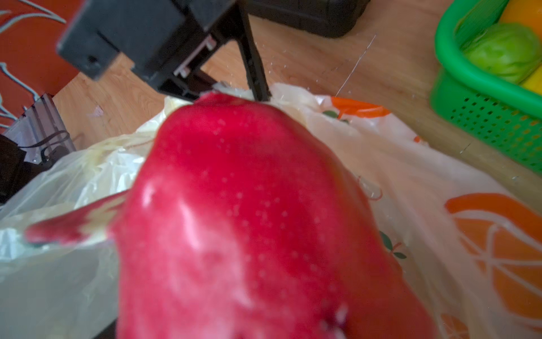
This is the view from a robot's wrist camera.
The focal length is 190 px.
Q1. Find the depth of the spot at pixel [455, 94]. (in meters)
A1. 0.202

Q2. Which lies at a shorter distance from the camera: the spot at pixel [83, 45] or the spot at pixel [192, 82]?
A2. spot at pixel [83, 45]

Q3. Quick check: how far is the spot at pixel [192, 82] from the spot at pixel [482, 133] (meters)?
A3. 0.304

